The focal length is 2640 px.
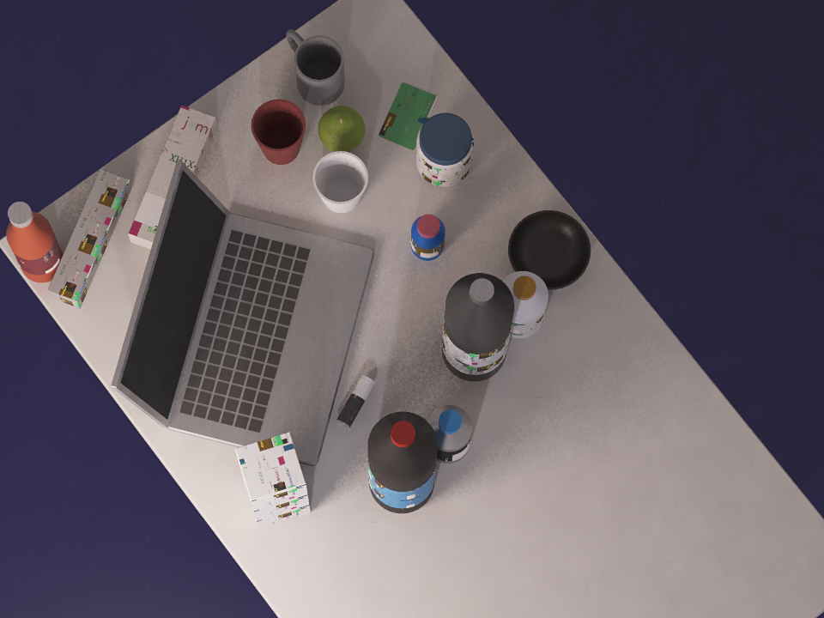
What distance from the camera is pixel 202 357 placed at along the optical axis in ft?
11.682

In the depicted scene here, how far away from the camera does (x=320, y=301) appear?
3583 millimetres

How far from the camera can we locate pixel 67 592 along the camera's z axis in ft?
14.477

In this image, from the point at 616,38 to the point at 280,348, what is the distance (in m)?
1.341

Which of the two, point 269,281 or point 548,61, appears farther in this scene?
point 548,61

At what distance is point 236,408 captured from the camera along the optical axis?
139.49 inches

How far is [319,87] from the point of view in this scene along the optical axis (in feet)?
11.797

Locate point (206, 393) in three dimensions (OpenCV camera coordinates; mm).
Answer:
(-276, 113, 3548)

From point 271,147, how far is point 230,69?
3.381 feet

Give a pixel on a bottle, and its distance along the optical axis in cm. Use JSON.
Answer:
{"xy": [33, 243], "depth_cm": 344.6}

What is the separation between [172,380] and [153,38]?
128.3cm

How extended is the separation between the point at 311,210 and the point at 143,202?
0.229 metres

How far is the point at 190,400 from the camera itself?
354.6 cm

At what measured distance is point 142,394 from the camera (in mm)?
3442

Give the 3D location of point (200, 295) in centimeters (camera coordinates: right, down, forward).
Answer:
(-28.5, -1.8, 356.5)

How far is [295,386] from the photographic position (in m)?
3.553

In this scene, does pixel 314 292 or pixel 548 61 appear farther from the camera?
pixel 548 61
